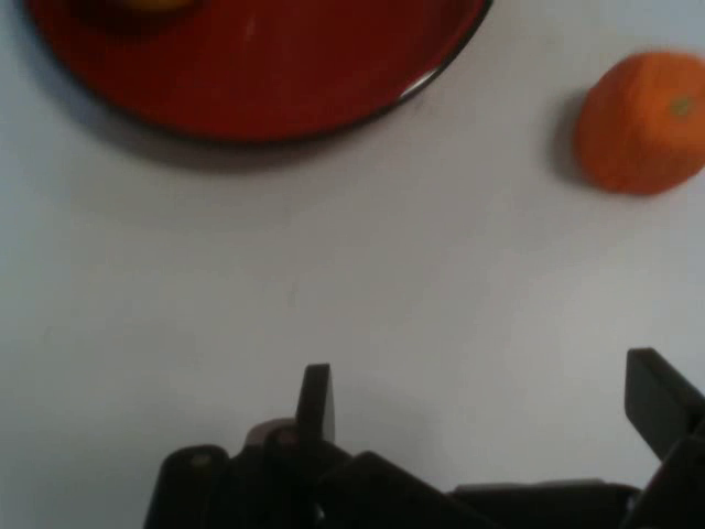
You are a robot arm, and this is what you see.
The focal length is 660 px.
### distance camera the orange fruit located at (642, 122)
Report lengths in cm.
About 28.7 centimeters

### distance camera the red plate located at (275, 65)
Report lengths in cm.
About 32.4 centimeters

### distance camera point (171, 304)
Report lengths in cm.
About 31.2 centimeters

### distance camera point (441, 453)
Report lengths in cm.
About 30.6 centimeters

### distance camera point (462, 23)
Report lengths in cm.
About 29.9 centimeters

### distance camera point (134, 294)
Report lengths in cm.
About 31.2 centimeters

